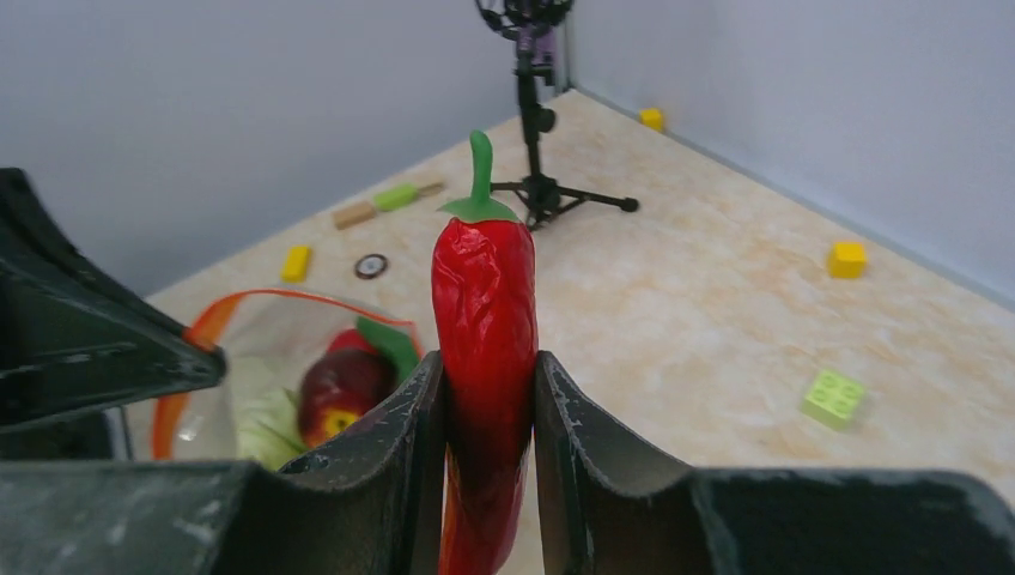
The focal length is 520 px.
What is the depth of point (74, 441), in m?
0.458
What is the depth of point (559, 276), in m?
0.551
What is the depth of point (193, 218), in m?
0.655
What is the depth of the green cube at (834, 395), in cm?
42.8
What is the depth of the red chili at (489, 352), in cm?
12.7
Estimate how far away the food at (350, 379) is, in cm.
33.2
